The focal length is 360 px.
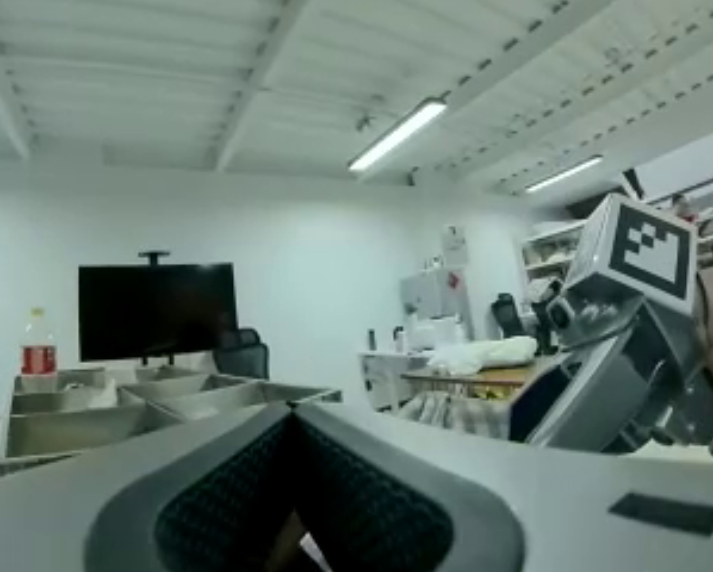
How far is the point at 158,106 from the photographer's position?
7.629 feet

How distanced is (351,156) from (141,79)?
7.907ft

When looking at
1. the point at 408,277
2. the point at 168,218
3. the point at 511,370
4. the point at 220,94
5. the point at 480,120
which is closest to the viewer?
the point at 511,370

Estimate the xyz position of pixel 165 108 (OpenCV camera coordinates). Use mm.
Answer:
(-1512, -1403, 2379)

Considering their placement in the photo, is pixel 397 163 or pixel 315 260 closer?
pixel 315 260

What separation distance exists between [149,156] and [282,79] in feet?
5.202

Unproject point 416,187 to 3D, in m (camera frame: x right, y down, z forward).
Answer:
(0.817, -1.299, 4.689)

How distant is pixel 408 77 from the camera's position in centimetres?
262.2

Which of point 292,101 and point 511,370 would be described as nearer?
point 511,370

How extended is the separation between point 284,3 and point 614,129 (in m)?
4.762

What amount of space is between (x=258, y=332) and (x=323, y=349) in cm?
70.5

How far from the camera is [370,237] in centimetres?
416.6

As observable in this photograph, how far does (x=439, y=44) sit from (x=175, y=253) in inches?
111.36

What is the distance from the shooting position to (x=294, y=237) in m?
3.651

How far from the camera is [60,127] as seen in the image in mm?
2216

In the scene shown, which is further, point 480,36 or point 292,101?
point 292,101

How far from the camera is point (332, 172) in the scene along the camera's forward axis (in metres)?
4.038

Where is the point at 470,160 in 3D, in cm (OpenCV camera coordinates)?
(156.1, -161.9, 456.9)

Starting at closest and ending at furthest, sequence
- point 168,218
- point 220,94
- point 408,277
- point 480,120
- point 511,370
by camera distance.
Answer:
point 511,370 < point 220,94 < point 168,218 < point 480,120 < point 408,277

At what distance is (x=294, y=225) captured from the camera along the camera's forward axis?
144.32 inches

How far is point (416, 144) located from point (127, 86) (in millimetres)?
3006

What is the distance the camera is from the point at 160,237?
2.936 m

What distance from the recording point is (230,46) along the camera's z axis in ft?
6.226
